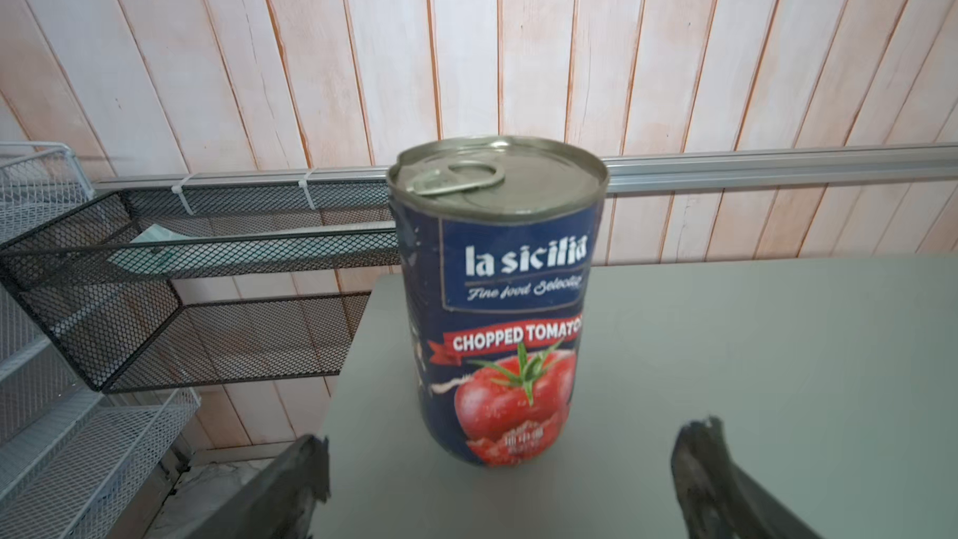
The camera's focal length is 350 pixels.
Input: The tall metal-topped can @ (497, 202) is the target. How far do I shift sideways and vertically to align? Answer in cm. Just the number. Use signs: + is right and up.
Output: [0.2, 5.3]
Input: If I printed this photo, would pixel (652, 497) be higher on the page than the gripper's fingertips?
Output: no
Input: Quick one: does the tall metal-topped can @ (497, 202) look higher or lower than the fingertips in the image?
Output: higher
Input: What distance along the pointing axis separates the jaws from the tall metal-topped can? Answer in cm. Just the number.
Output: 3.3
